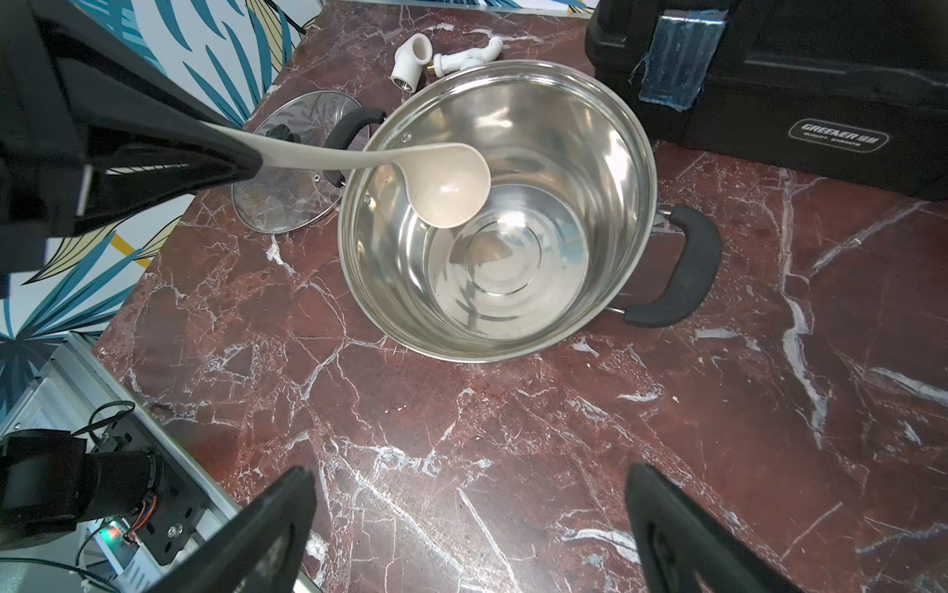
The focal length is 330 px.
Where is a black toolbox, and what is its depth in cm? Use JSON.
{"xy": [824, 85], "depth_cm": 24.1}
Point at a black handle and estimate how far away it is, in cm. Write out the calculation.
Location: (696, 270)
Endpoints: (654, 327), (706, 217)
Size in the image = √((706 - 654)² + (327 - 217)²) = 122 px
Real size ≈ 7.5 cm
Distance from the camera = focal length × real size / size in the image = 330 × 7.5 / 122 = 20.3 cm
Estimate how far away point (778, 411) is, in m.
0.272
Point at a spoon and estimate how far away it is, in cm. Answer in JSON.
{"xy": [446, 171], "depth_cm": 32.7}
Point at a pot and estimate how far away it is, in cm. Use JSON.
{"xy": [482, 291], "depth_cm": 37.1}
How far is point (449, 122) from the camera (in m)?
0.341
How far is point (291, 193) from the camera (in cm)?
49.7
